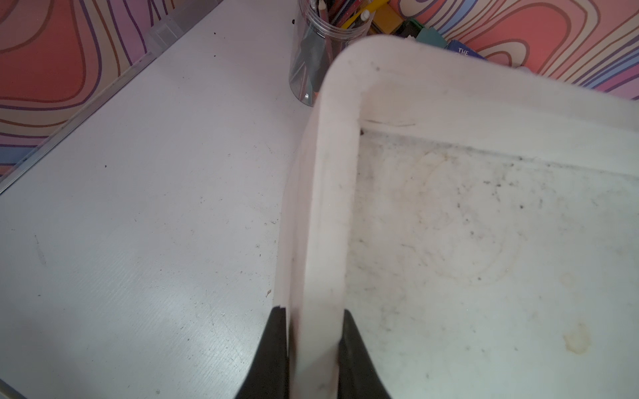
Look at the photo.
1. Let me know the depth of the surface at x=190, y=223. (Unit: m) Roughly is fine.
around 0.31 m
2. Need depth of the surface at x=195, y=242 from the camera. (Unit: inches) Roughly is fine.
around 12 in
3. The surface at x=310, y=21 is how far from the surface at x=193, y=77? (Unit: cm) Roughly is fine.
around 21 cm
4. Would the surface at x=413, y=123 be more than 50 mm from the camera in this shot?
yes
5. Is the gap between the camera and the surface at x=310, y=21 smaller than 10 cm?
no
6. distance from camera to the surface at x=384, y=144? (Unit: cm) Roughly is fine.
around 11 cm
